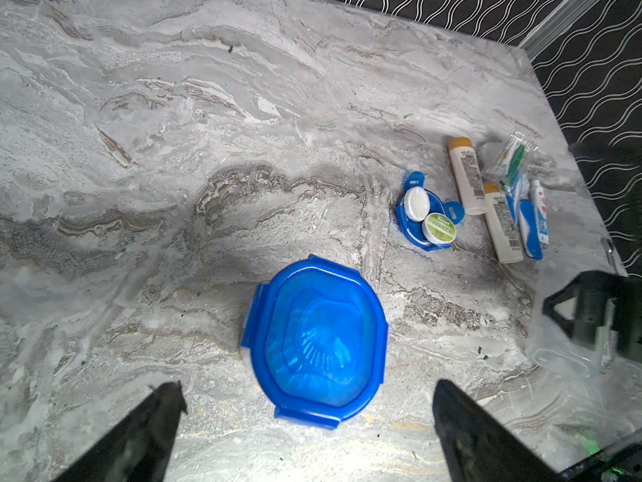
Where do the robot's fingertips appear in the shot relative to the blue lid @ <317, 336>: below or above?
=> Below
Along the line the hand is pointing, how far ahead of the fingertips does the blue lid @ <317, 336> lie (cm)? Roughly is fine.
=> 6
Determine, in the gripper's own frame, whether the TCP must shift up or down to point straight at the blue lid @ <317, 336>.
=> down
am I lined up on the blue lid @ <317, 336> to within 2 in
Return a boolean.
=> True
